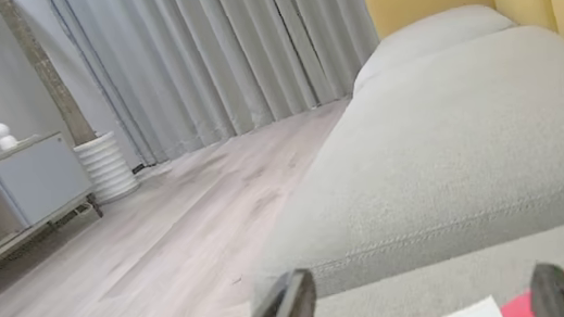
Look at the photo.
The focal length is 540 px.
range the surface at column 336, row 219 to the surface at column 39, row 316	1.7 meters
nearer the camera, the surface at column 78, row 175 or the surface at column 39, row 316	The surface at column 39, row 316
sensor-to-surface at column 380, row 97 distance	1.1 meters
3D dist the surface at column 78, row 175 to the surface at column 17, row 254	0.5 meters
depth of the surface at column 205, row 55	3.9 meters
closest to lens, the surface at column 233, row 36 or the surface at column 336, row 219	The surface at column 336, row 219
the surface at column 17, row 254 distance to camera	3.1 meters
